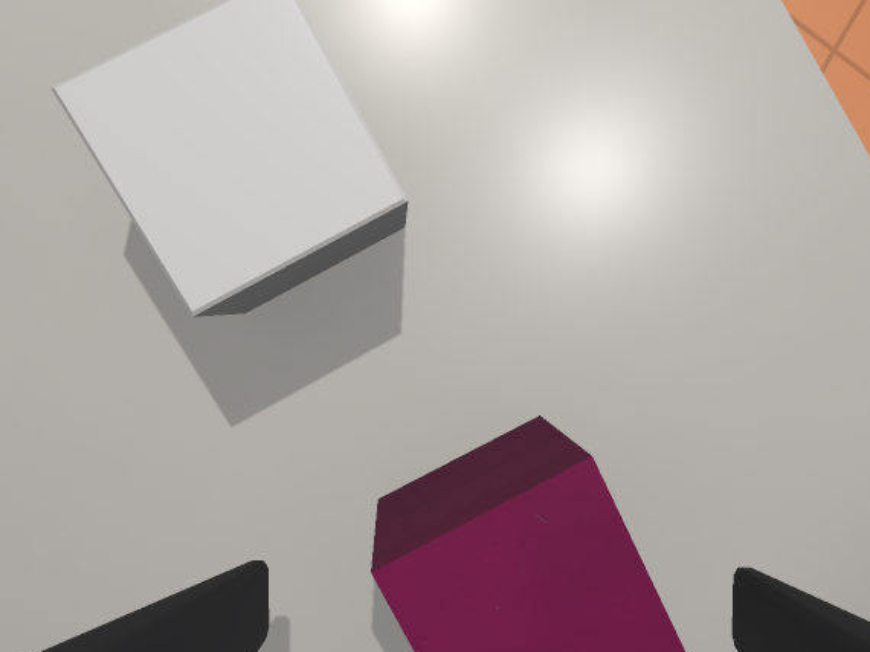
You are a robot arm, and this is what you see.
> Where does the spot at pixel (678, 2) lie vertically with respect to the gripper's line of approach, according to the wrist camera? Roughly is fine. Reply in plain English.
Offset is 134mm up.
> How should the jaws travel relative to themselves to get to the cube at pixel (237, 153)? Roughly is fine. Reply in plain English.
Move 46mm to the left, 82mm up and 7mm back.
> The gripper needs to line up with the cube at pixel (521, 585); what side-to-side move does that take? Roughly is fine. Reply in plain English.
4mm to the right, more or less.
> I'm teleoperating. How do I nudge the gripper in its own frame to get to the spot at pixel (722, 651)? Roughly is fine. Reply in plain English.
63mm to the right, 39mm down and 62mm forward in the hand's frame.
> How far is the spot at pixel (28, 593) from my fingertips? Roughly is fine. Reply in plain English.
Something like 119mm.
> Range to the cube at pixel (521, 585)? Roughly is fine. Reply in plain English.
Roughly 127mm from the viewpoint.
